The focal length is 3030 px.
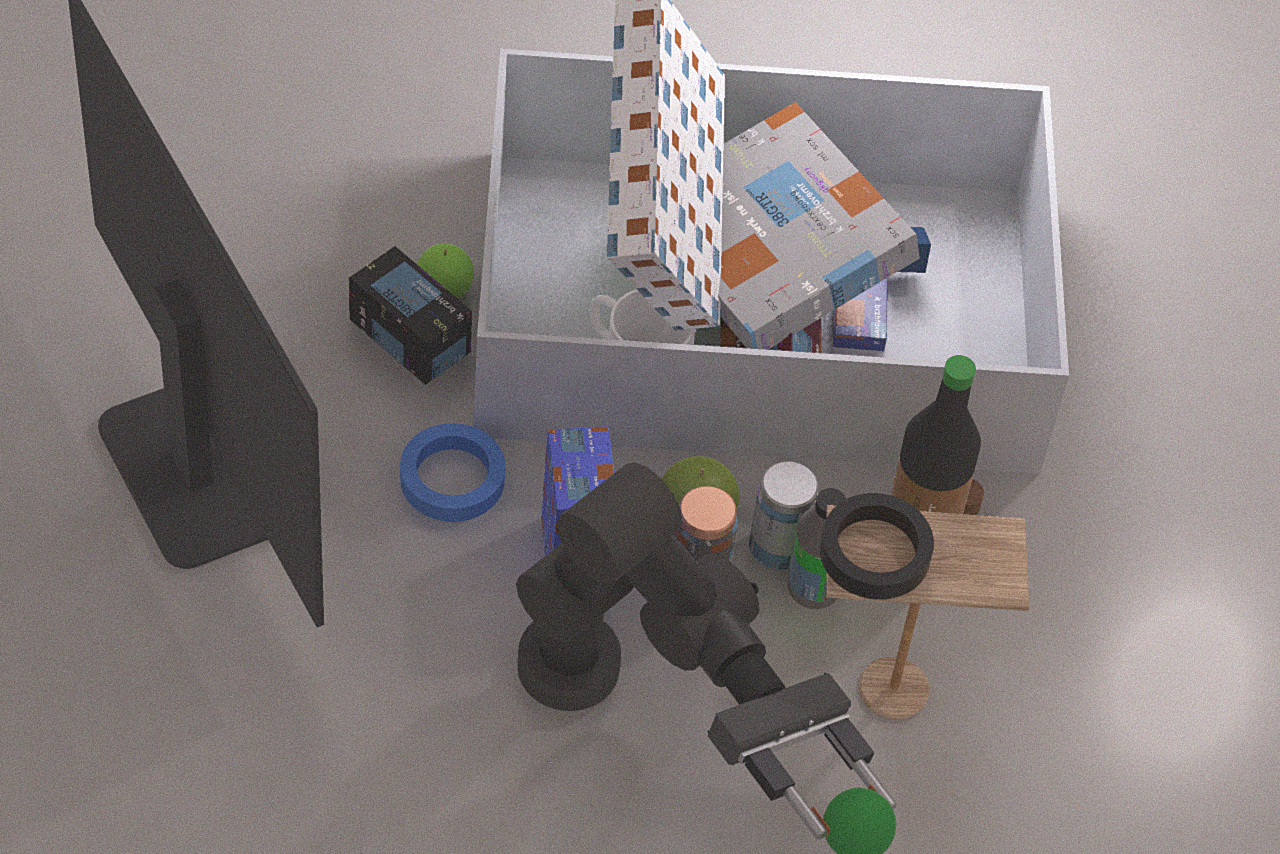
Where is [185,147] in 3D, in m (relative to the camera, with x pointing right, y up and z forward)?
(-0.510, 0.313, 3.402)

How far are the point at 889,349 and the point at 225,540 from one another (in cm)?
75.1

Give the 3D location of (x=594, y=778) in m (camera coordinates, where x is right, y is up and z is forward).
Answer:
(-0.044, -0.342, 2.951)

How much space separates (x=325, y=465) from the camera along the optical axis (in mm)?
3153

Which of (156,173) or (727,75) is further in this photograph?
(727,75)

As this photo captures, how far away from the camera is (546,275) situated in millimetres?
3322

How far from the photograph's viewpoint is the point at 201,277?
2843mm

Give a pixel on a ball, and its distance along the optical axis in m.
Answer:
[860,822], 2.719 m

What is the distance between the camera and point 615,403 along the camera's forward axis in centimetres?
313.3

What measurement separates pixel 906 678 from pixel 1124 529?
0.312m

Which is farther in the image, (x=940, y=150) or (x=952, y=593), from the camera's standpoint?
(x=940, y=150)

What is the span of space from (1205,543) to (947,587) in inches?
18.15

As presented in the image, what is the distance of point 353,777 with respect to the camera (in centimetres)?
293.3

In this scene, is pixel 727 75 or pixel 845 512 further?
pixel 727 75

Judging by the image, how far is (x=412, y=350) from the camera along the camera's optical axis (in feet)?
10.496

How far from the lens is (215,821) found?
2.895m

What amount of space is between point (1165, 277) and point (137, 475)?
115.5 centimetres

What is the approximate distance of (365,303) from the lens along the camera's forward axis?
3.218 meters

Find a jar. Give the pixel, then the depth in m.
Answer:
(781, 512), 3.031 m
